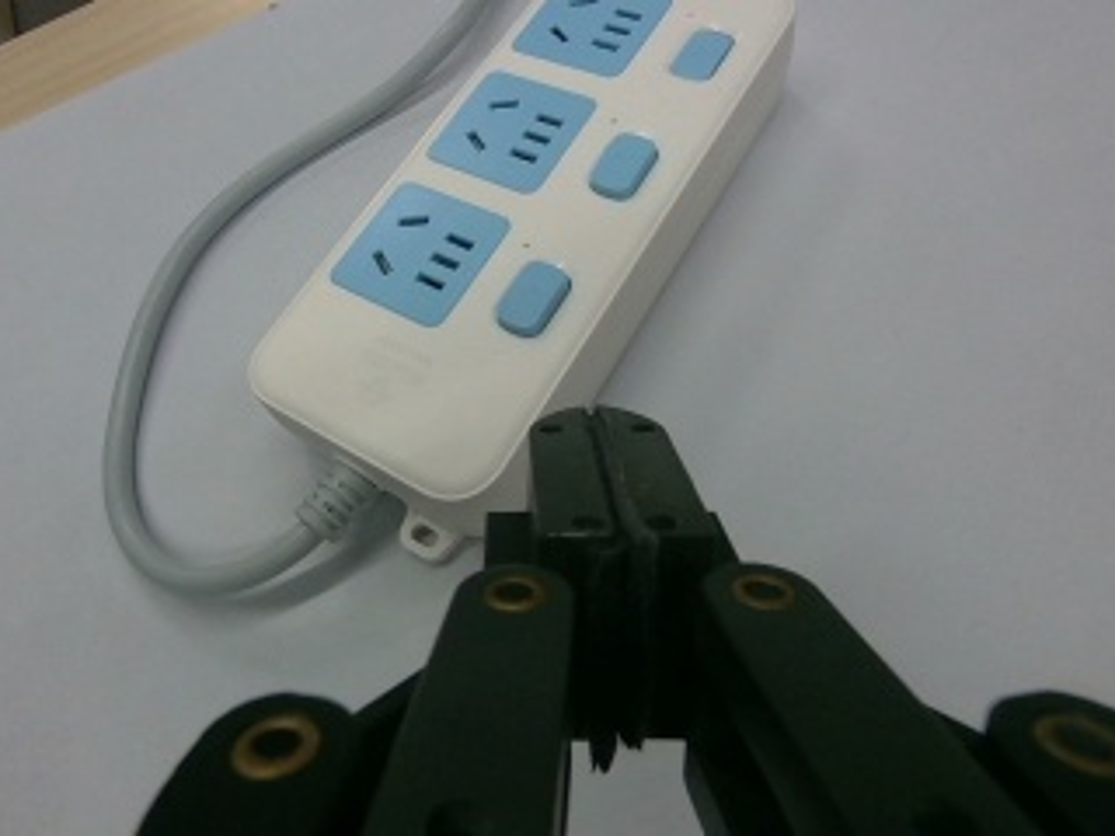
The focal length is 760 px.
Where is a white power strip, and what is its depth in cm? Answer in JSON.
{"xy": [454, 329], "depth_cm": 17.1}
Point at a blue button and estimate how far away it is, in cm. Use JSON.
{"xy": [538, 290], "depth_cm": 16.9}
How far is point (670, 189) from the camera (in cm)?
17.8
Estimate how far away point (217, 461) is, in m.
0.202
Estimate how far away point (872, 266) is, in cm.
19.2
